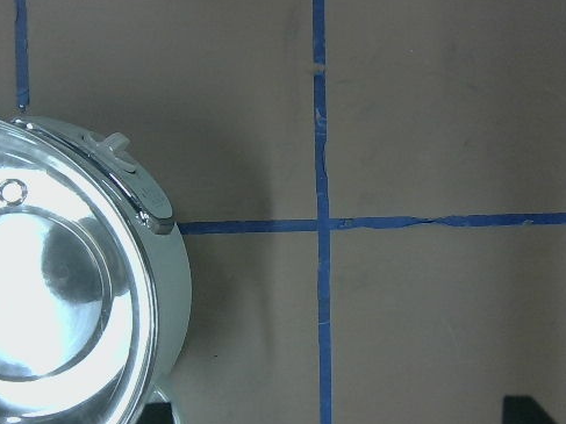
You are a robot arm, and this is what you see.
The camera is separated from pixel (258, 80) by 17.5 inches.
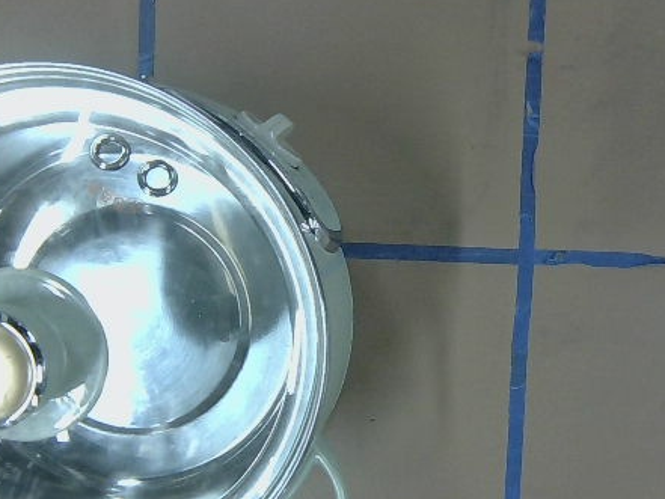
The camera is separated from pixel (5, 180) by 14.6 inches.
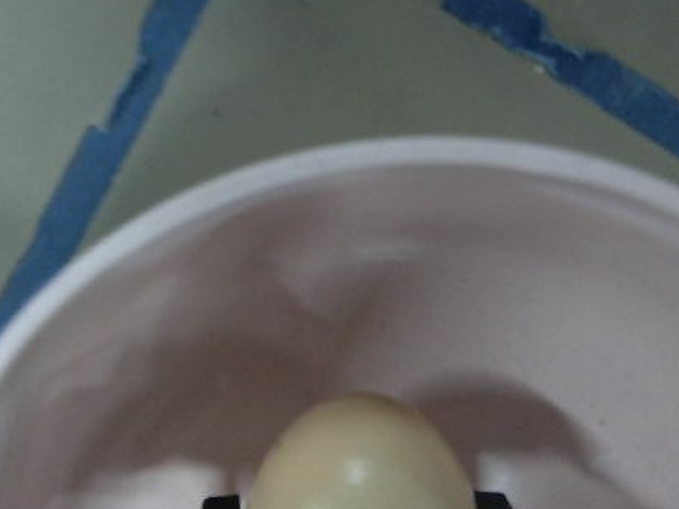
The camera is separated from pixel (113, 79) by 6.5 inches.
